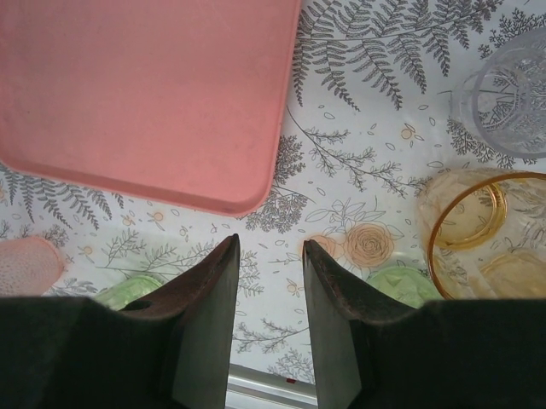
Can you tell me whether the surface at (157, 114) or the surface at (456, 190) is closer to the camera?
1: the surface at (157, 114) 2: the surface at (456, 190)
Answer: 2
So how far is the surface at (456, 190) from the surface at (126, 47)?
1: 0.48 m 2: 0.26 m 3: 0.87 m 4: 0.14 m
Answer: 2
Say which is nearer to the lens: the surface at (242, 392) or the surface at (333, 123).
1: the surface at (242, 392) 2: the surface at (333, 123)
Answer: 2
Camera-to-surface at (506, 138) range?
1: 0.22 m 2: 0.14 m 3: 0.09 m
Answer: 1
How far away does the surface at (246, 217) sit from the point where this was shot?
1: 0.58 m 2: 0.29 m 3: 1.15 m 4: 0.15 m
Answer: 2
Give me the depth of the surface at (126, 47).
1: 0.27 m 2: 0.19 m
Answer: 1
